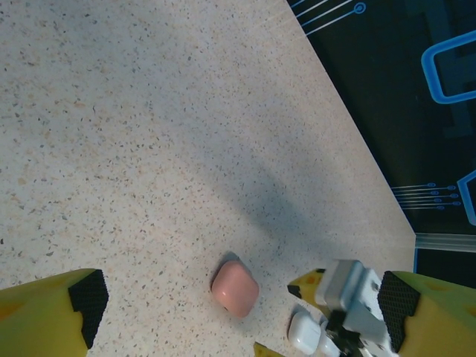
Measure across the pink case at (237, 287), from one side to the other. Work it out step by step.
Real size ≈ 4.2 cm
Edge pixels: (221, 304), (249, 275)
Size in pixels = sqrt((249 - 221)^2 + (304 - 275)^2) = 40 px
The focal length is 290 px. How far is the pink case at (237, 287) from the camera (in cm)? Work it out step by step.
Distance = focal length * real size / size in pixels = 290 * 4.2 / 40 = 30.4 cm
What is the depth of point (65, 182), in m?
0.210
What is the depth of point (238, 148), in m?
0.347
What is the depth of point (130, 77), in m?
0.255
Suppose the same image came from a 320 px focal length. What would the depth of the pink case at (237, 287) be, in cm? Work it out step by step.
Distance = focal length * real size / size in pixels = 320 * 4.2 / 40 = 33.6 cm
